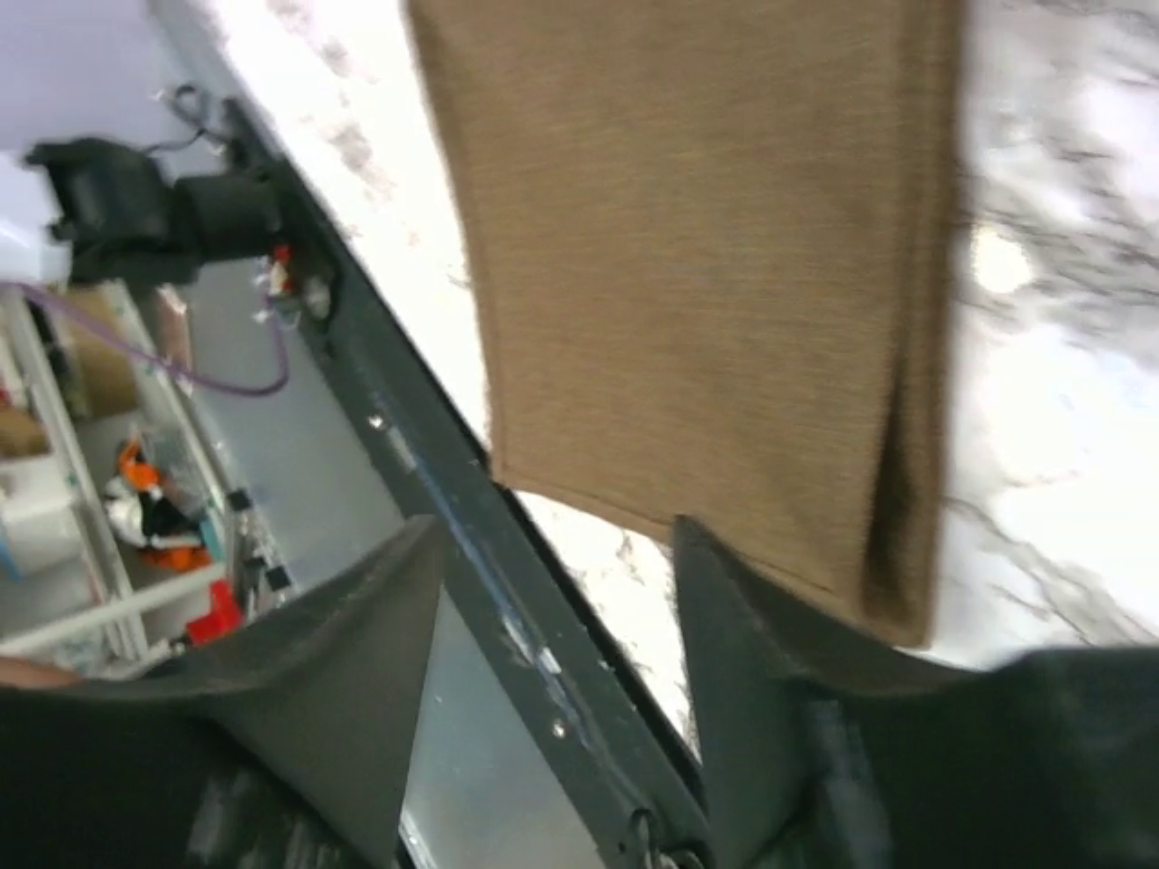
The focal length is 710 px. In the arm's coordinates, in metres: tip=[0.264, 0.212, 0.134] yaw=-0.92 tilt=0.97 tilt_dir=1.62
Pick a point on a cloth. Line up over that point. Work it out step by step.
Cloth: pixel (707, 185)
Going straight down, the gripper lands at: (852, 408)
Gap right in the image ≈ -0.059 m
Gap up in the image ≈ 0.064 m
Image right, in the arm's axes = (cos(yaw), sin(yaw)) = (cos(-0.92), sin(-0.92)) = (0.606, -0.796)
Image up, in the arm's axes = (-sin(yaw), cos(yaw)) = (0.796, 0.606)
Move = gap right · image right + gap up · image up = -0.059 · (0.606, -0.796) + 0.064 · (0.796, 0.606) = (0.015, 0.086) m
New position = tip + move = (0.264, 0.212) + (0.015, 0.086) = (0.279, 0.298) m
Distance to move = √(0.015² + 0.086²) = 0.087 m
Lined up before the move (within 0.02 m)? 0.087 ≥ 0.02, so no
